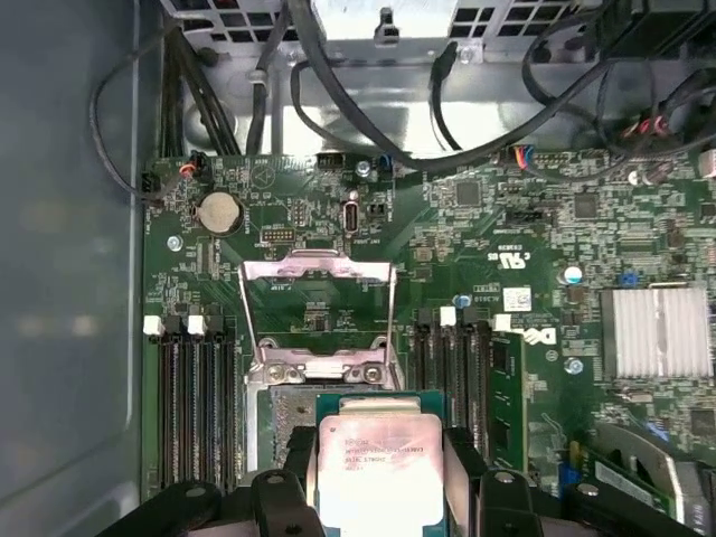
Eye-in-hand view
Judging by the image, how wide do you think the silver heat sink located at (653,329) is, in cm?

4.6

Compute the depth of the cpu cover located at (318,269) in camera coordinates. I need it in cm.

21.8

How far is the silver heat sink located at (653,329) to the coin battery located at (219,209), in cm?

21.4

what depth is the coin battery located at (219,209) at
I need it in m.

0.216

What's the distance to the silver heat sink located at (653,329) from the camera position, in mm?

206

